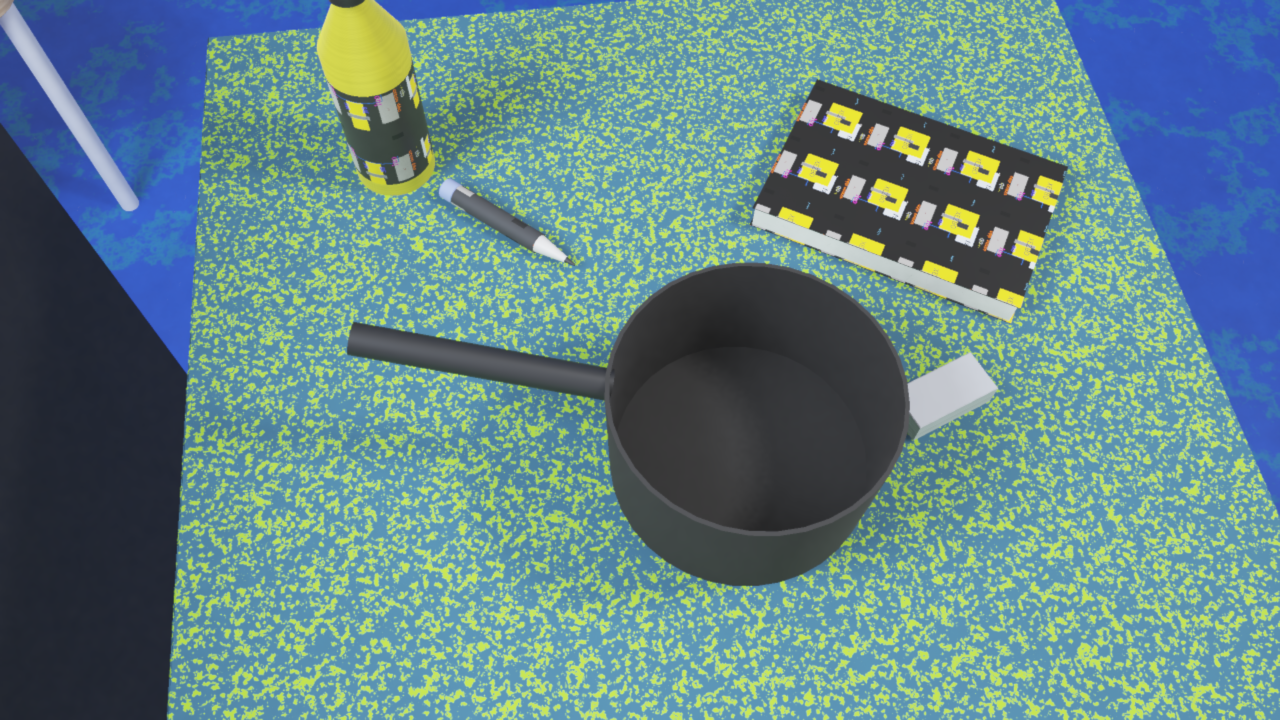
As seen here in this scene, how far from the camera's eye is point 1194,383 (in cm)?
86.1

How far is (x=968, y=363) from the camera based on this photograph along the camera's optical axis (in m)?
0.84

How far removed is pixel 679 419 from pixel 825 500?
124mm

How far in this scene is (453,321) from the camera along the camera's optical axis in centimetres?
87.4

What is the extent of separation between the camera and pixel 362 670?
29.31 inches

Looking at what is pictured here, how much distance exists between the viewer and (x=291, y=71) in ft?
3.26

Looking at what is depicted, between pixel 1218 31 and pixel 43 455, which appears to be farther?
pixel 1218 31

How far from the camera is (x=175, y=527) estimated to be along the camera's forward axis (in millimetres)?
1441

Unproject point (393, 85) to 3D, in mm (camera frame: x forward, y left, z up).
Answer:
(825, 185, 206)

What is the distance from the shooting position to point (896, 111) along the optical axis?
0.95 metres

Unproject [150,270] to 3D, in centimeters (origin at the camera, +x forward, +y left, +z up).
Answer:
(175.0, 77.7, 14.2)

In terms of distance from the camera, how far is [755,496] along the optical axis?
31.69 inches

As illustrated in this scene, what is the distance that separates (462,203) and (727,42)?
0.989ft

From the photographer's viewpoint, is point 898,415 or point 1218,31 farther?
point 1218,31

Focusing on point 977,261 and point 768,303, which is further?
point 977,261

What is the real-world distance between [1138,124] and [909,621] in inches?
58.11

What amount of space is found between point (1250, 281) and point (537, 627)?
1.50m

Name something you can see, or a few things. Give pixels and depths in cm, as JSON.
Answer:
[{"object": "block", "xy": [947, 394], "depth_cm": 82.6}, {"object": "marker", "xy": [500, 220], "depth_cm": 90.1}]
